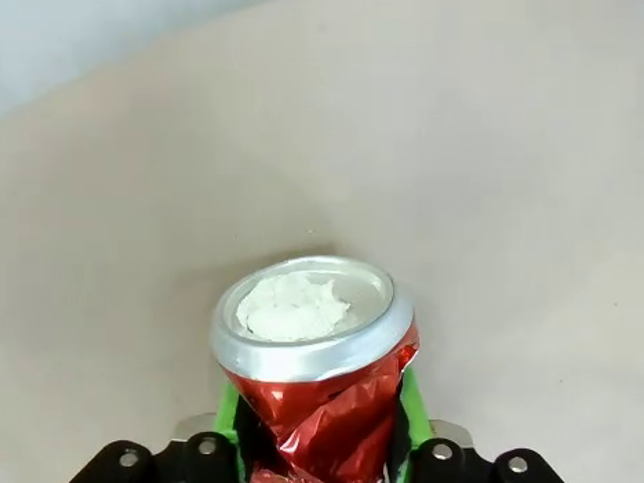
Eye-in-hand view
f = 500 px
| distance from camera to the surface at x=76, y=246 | 5 inches |
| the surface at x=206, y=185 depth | 5 inches |
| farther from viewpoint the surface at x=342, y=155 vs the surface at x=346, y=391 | the surface at x=342, y=155 |
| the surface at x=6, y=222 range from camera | 5 inches |
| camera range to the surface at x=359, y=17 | 5 inches |
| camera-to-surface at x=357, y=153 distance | 6 inches |
